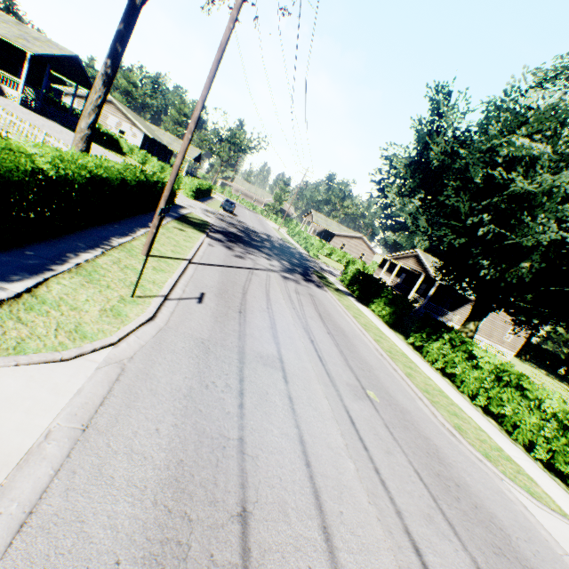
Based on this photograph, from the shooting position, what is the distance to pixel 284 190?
73.3 metres

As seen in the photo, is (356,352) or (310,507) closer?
(310,507)

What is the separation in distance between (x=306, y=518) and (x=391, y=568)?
1.25 meters

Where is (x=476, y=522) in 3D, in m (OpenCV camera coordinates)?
(3.57, 4.41, 5.27)

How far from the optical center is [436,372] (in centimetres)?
1340

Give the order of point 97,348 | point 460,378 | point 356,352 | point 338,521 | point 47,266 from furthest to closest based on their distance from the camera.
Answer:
point 460,378 → point 356,352 → point 47,266 → point 97,348 → point 338,521

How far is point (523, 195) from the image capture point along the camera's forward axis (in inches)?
401

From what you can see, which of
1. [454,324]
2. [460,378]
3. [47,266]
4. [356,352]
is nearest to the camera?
[47,266]

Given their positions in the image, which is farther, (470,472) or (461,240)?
(461,240)

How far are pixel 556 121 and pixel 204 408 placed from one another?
14509mm

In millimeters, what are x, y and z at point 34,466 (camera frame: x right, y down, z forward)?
(-2553, 1855, 2902)

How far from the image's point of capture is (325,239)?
63.2 meters

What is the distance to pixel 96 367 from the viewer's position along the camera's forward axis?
443cm

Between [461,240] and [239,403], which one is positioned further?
[461,240]

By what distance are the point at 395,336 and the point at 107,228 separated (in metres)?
15.0

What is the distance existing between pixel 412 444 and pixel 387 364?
4735 millimetres

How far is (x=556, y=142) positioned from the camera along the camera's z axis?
9891mm

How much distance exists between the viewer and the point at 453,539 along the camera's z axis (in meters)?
4.64

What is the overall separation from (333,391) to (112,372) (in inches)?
199

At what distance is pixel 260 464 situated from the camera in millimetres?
4227

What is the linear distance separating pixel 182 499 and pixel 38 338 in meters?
3.22

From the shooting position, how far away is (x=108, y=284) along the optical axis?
22.0 ft

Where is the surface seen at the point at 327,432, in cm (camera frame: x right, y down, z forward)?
(86, 294, 564)
